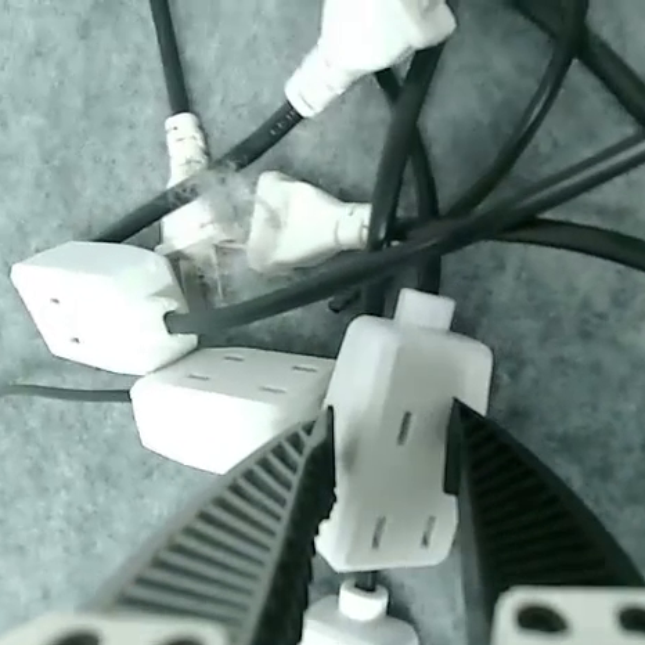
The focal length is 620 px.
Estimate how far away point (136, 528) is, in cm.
19.5
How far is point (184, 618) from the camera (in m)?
0.08
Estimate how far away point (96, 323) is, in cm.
15.7
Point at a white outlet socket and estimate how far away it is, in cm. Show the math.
Location: (393, 443)
Edges: (365, 570), (433, 296)
Apparent size = √((433 − 365)² + (570 − 296)²) = 282 px
Real size ≈ 5.5 cm
Distance = focal length × real size ÷ apparent size = 620 × 5.5 ÷ 282 = 12.1 cm
